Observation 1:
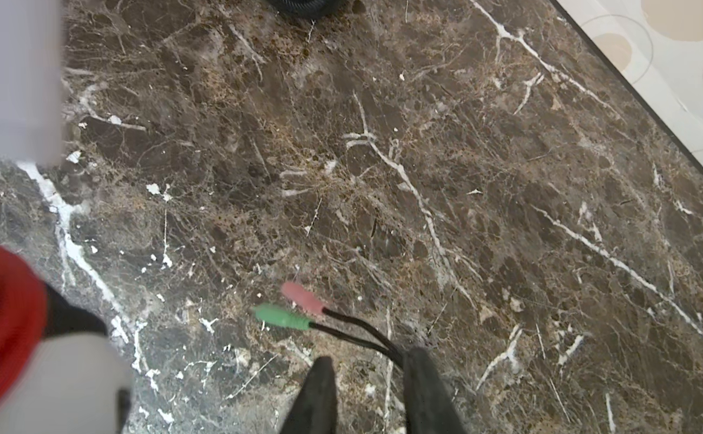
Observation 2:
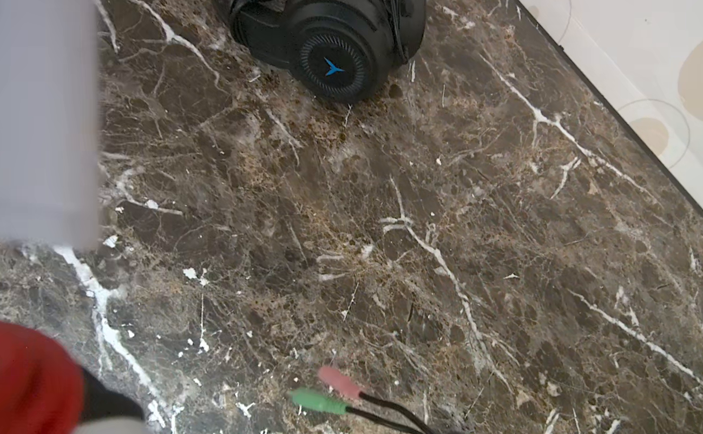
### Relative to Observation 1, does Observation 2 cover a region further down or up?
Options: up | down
up

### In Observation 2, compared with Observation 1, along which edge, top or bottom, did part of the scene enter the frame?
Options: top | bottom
top

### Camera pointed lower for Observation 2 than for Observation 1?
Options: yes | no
no

